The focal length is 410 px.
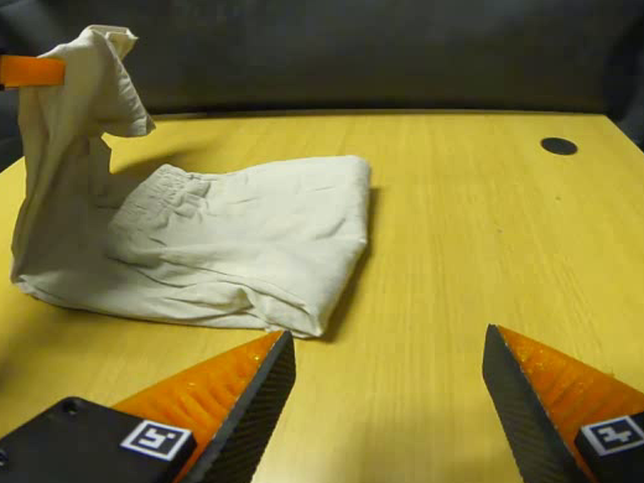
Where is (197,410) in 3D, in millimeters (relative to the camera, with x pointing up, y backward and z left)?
(-56, -101, 37)

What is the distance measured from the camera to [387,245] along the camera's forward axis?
0.376 metres

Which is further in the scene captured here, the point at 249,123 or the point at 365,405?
the point at 249,123

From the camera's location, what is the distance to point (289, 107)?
0.660 m

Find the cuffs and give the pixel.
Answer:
(82, 78)

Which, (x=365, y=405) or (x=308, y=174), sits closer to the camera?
(x=365, y=405)

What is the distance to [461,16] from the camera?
1.555 ft

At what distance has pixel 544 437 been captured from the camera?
77 millimetres

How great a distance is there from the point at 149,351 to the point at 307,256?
0.539 feet

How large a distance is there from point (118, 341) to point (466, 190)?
0.404 m

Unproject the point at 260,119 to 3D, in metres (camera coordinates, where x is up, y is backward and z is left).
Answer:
(0.242, -0.675, 0.115)

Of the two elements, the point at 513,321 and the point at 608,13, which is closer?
the point at 513,321

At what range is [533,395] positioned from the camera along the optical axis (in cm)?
9.5

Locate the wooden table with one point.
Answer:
[534,264]

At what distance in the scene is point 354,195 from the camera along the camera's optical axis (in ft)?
1.278

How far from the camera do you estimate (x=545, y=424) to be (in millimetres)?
81

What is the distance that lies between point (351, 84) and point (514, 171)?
0.321 m

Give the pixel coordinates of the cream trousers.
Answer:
(212, 239)

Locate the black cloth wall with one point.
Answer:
(398,16)

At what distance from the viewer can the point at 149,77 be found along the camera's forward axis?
2.112 ft

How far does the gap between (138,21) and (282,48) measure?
0.957 feet
